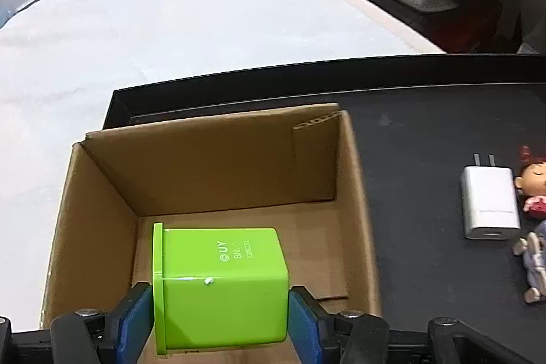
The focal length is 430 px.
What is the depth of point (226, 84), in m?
0.348
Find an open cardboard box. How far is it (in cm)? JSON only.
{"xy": [209, 166], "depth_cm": 26.1}
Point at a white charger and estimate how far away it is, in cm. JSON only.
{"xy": [489, 201], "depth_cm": 25.2}
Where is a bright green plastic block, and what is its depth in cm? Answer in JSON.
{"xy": [220, 289], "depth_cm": 12.9}
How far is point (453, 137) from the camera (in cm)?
30.1
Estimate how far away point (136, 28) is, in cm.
46.5
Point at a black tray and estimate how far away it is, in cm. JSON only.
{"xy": [471, 108], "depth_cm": 30.8}
